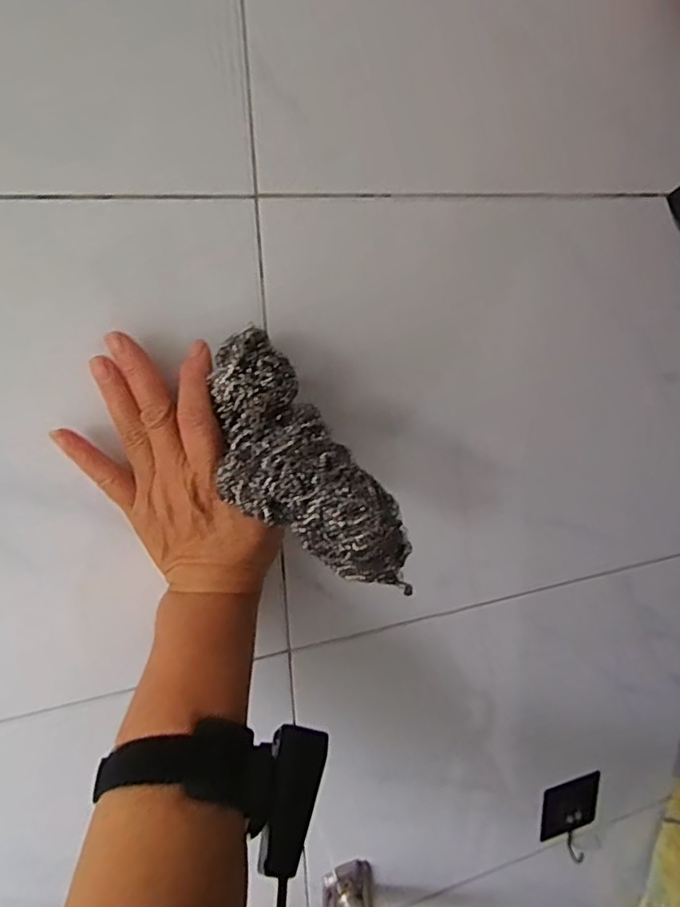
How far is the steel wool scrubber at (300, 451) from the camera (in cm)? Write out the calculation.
Edges: (220, 347), (409, 594)
Real span ~ 15.9 cm
Span in the image = sqrt((409 - 220)**2 + (594 - 347)**2) = 311 px
Focal length ~ 590 px
Distance = focal length * real span / span in the image = 590 * 15.9 / 311 = 30.2 cm
